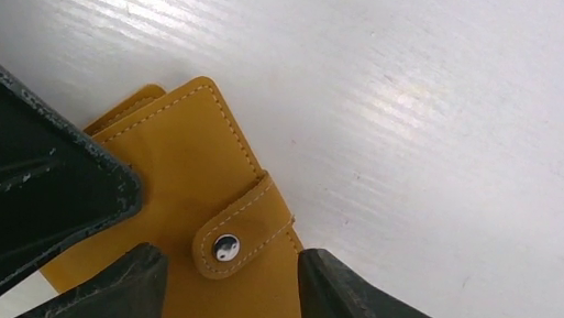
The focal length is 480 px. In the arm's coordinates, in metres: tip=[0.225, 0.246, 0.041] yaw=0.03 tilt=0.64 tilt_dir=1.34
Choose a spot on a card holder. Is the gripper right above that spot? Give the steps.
Card holder: at (213, 217)
Where the gripper would land: (224, 245)
Gap right in the image ≈ -0.003 m
Gap up in the image ≈ 0.008 m
Image right, in the arm's axes = (cos(yaw), sin(yaw)) = (cos(0.03), sin(0.03)) = (1.000, 0.030)
Image up, in the arm's axes = (-sin(yaw), cos(yaw)) = (-0.030, 1.000)
Move = gap right × image right + gap up × image up = -0.003 × (1.000, 0.030) + 0.008 × (-0.030, 1.000) = (-0.003, 0.008) m
Target = tip + move = (0.225, 0.246) + (-0.003, 0.008) = (0.222, 0.254) m
Length of the move = √((-0.003)² + 0.008²) = 0.009 m
Lined up (within 0.02 m)? 0.009 < 0.02, so yes
